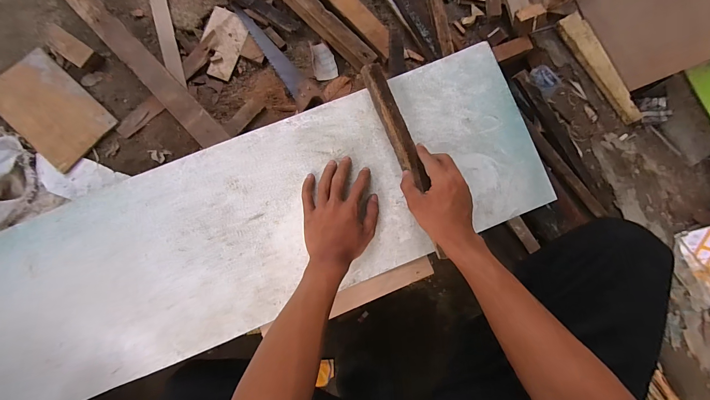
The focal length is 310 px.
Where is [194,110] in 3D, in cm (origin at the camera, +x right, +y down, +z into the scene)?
(-35.3, -19.6, 68.0)

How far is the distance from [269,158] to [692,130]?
1.086 m

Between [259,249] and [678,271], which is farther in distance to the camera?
[678,271]

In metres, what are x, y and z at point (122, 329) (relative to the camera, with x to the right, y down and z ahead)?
(-0.348, 0.193, 0.464)

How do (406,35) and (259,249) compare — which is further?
(406,35)

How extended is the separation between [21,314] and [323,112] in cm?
55.0

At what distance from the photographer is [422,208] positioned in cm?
41.2

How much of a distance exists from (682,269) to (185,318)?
44.36 inches

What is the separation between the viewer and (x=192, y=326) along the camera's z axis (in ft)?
1.503

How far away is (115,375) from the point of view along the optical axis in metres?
0.448

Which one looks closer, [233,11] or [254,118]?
[254,118]

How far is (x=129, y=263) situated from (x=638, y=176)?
1141mm

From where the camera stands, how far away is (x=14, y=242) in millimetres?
466

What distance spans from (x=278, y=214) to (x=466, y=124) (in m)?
0.335

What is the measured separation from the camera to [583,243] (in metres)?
0.437

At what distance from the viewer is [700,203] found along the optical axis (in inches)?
31.44

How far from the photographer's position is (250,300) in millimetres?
463

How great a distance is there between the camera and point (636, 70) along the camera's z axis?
2.613ft

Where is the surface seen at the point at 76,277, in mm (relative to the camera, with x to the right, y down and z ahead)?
(-420, 117, 467)

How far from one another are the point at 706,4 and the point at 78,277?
4.311 ft

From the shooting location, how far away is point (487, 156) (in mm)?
498
